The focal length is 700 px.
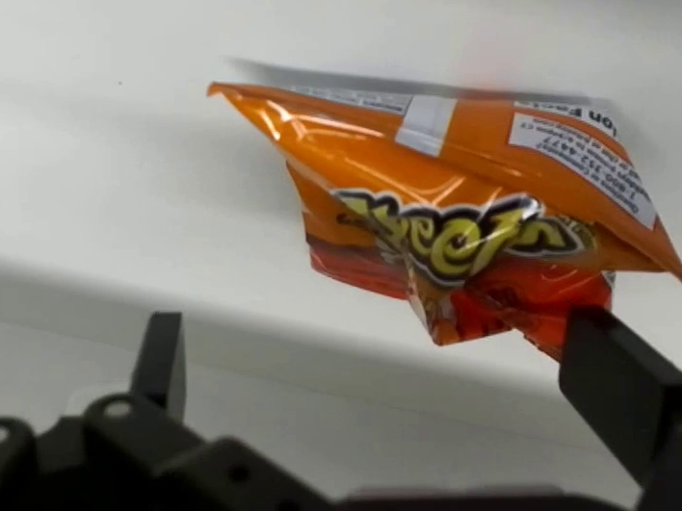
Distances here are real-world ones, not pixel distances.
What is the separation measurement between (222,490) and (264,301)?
0.802 ft

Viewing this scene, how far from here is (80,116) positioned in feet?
0.76

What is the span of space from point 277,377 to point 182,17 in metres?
0.24

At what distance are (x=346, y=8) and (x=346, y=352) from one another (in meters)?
0.21

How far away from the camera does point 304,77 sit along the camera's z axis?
0.21 meters

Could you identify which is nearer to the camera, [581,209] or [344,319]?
[581,209]

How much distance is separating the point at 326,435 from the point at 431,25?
257 mm

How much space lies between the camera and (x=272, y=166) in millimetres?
244

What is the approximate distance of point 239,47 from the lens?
0.20 meters

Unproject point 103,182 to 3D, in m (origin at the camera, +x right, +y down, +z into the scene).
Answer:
(-0.092, -0.028, 0.262)

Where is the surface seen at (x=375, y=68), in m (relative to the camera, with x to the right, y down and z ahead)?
(0.009, -0.053, 0.202)

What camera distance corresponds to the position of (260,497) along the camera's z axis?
8.4 centimetres

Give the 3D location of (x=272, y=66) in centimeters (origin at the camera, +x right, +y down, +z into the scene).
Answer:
(-2.0, -5.5, 20.5)

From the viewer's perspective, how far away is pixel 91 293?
343 mm

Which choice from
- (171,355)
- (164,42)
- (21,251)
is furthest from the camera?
(21,251)

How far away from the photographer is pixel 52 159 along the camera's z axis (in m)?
0.25

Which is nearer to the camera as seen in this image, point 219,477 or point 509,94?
point 219,477

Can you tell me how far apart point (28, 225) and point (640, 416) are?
25.3 centimetres

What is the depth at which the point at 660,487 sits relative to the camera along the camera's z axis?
91 mm

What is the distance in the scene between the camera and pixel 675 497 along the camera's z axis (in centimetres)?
9.0

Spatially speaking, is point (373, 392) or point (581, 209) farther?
point (373, 392)

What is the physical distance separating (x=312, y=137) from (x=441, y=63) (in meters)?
0.04

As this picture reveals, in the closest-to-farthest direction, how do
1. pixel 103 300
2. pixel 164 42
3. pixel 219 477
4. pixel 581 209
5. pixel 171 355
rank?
pixel 219 477, pixel 171 355, pixel 581 209, pixel 164 42, pixel 103 300
